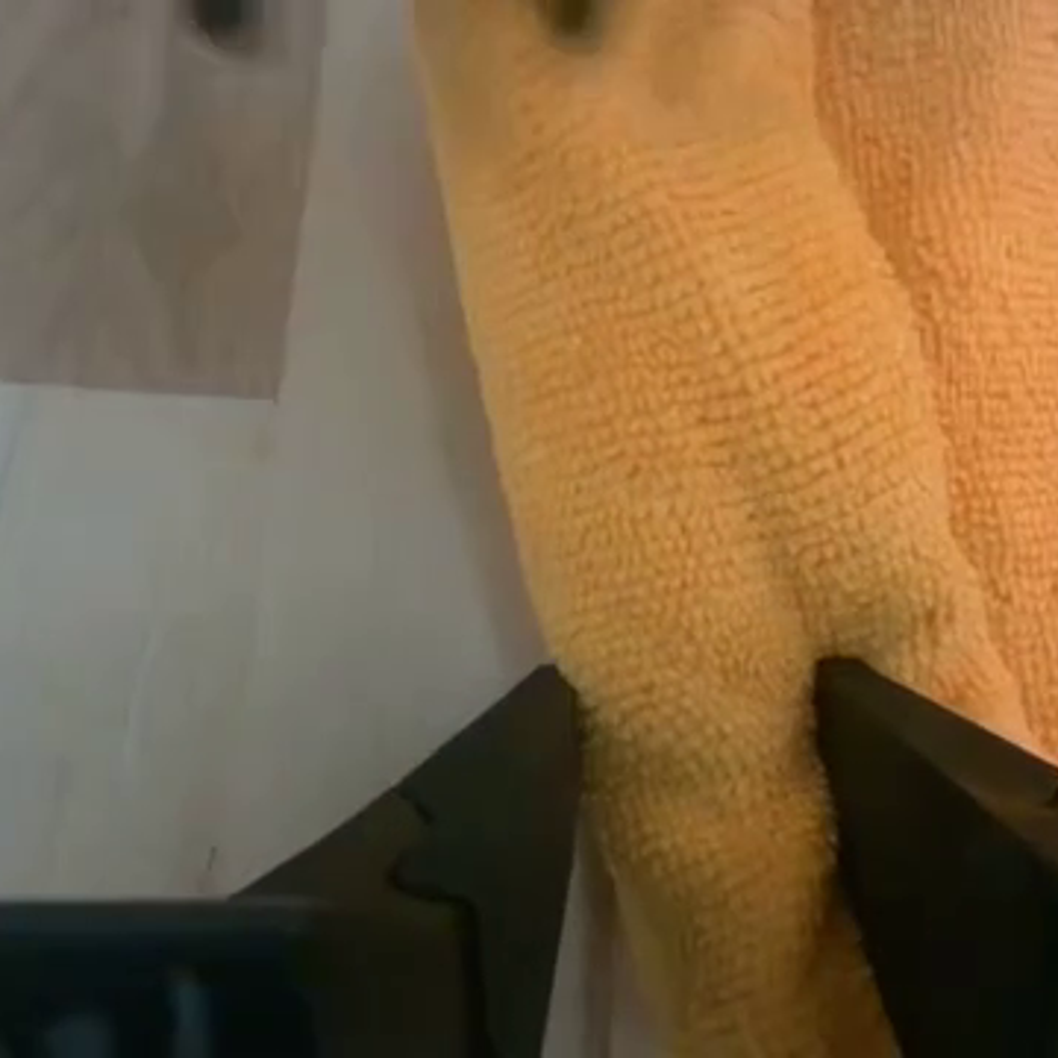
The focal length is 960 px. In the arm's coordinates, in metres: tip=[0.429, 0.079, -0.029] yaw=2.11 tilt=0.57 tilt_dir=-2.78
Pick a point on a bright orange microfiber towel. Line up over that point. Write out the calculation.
Bright orange microfiber towel: pixel (971, 409)
Where the gripper would land: (699, 694)
Error right in the image ≈ 0.030 m
Error up in the image ≈ 0.033 m
Image right, in the arm's axes = (cos(yaw), sin(yaw)) = (cos(2.11), sin(2.11)) = (-0.513, 0.858)
Image up, in the arm's axes = (-sin(yaw), cos(yaw)) = (-0.858, -0.513)
Move = error right * image right + error up * image up = 0.030 * (-0.513, 0.858) + 0.033 * (-0.858, -0.513) = (-0.044, 0.009) m
New position = tip + move = (0.429, 0.079) + (-0.044, 0.009) = (0.385, 0.088) m
Length of the move = sqrt((-0.044)^2 + 0.009^2) = 0.045 m
Lined up to begin with (within 0.02 m)? 0.045 >= 0.02, so no
